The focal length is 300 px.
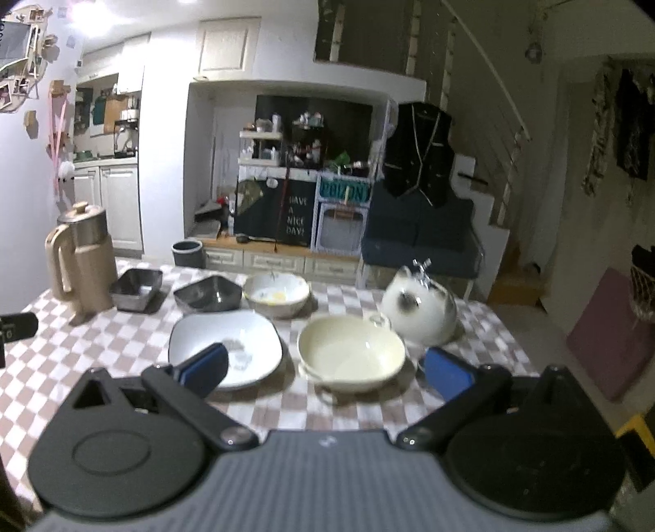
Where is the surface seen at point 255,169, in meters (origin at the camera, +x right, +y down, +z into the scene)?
(-0.559, -0.834, 2.157)

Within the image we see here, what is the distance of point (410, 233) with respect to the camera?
218.6 centimetres

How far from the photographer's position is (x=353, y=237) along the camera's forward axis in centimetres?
229.2

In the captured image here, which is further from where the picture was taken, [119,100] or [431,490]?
[119,100]

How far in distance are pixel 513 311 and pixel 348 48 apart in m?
2.56

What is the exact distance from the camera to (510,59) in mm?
1761

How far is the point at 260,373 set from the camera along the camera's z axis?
44.8 cm

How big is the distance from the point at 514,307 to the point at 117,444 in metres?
3.06

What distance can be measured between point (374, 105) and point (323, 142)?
54.8cm

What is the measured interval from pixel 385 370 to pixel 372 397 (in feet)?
0.18

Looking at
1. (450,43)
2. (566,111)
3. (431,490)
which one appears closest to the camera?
(431,490)

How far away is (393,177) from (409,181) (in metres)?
0.12

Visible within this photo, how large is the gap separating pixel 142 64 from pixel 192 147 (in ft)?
3.06

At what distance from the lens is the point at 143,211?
7.103ft

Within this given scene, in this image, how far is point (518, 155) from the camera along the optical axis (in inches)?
75.71

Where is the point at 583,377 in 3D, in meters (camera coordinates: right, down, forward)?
(1.920, 0.734, 1.620)

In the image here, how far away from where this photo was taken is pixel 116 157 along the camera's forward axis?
6.598 ft

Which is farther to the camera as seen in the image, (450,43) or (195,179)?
(195,179)

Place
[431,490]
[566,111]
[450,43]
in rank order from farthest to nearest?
1. [566,111]
2. [450,43]
3. [431,490]

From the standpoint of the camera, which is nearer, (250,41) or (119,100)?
(250,41)

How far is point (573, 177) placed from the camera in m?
2.04

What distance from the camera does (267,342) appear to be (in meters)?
0.51

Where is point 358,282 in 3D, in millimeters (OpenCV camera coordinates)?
(228, 21, 2373)
